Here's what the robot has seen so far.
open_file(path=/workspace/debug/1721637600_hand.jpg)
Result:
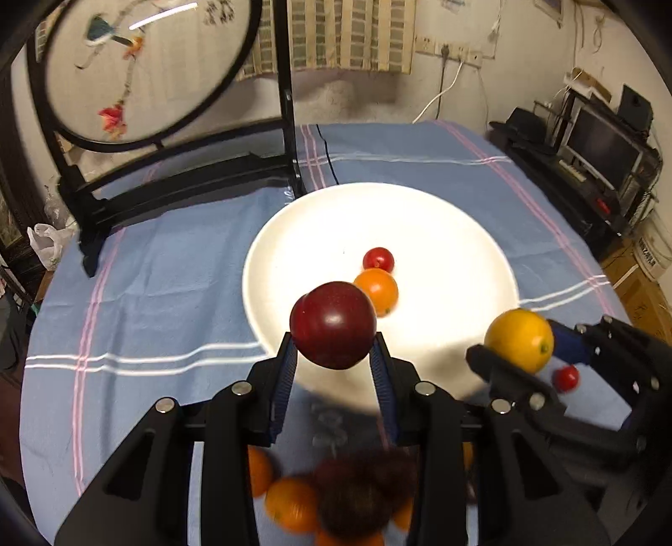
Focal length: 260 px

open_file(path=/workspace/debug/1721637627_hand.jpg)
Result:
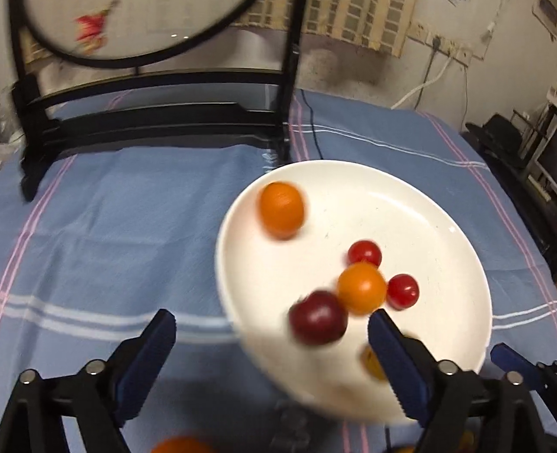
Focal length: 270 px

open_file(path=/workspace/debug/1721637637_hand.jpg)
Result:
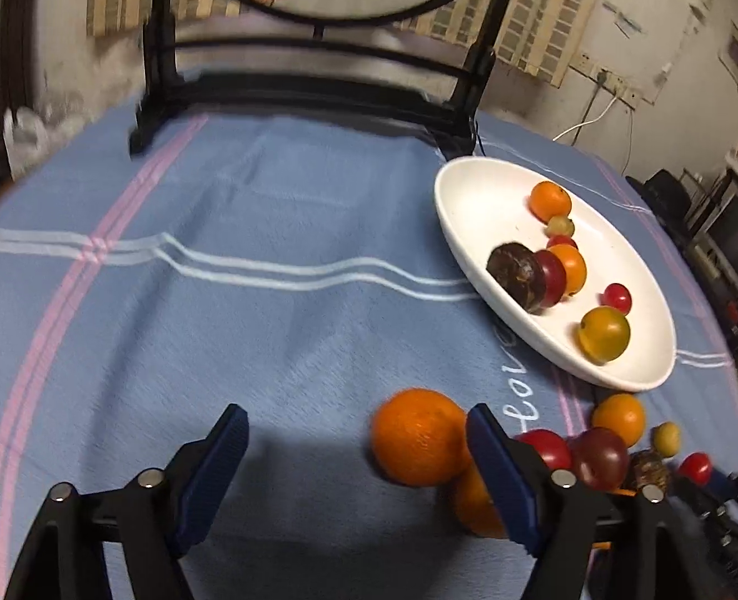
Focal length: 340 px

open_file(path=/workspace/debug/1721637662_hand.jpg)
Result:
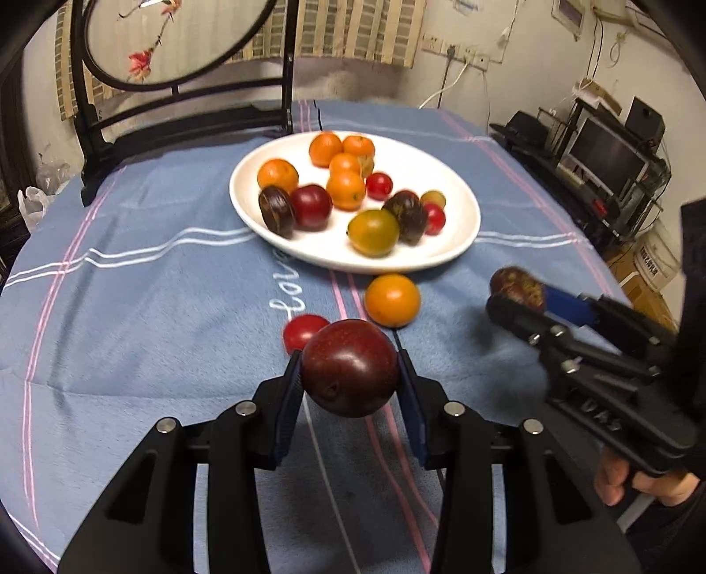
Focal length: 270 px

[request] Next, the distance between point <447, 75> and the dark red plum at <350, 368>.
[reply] 1.274 meters
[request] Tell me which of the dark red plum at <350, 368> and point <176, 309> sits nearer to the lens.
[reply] the dark red plum at <350, 368>
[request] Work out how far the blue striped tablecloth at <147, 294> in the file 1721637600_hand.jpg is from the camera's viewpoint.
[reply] 0.239 meters
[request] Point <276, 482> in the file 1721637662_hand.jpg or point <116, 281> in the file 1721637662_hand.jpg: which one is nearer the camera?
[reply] point <276, 482> in the file 1721637662_hand.jpg
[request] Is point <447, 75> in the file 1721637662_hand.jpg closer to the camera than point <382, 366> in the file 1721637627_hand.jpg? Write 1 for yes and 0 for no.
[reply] 0
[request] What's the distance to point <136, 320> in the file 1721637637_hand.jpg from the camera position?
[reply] 0.152 meters
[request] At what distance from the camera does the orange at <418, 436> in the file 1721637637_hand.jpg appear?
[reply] 0.122 meters
